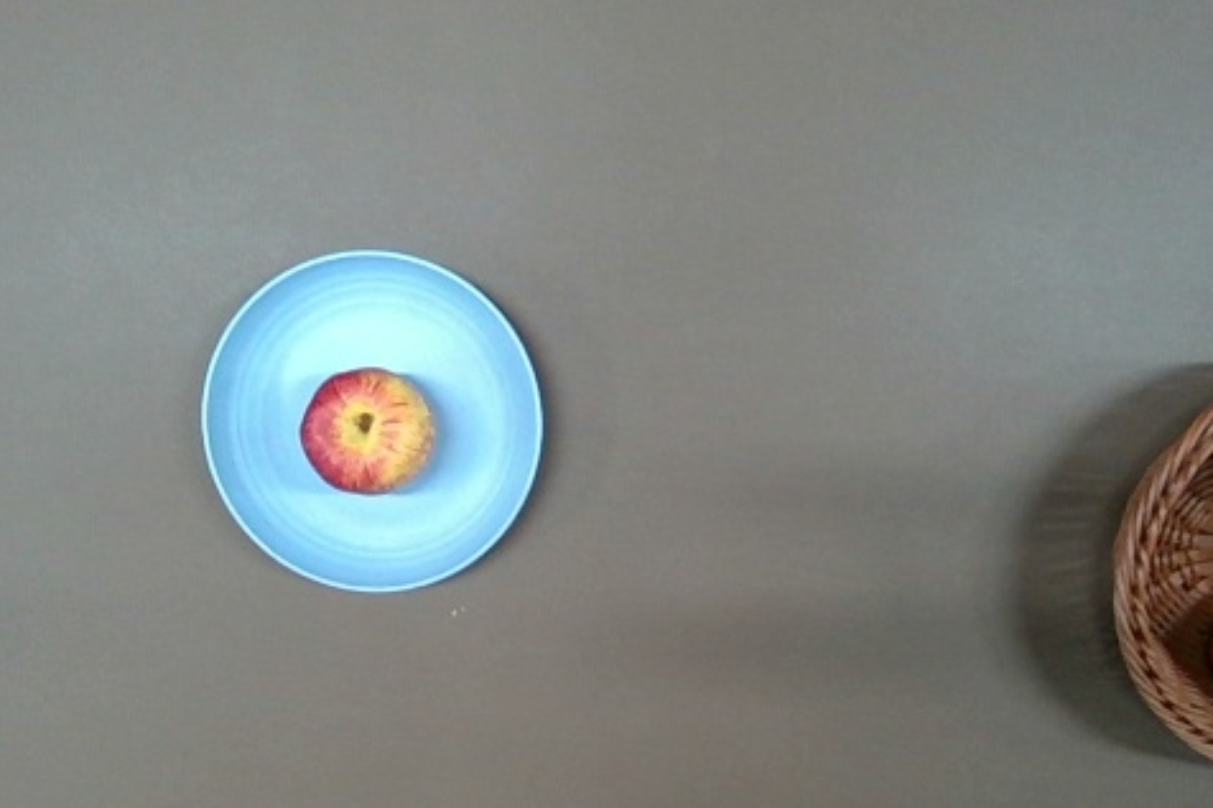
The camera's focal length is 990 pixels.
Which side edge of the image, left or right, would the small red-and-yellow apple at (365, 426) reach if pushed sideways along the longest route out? Right.
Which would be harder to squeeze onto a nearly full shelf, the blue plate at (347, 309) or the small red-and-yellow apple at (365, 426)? The blue plate.
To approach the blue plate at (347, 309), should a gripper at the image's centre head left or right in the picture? Left.
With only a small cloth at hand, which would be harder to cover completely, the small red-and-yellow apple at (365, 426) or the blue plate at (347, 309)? The blue plate.
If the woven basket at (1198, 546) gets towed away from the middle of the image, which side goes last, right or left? Left.
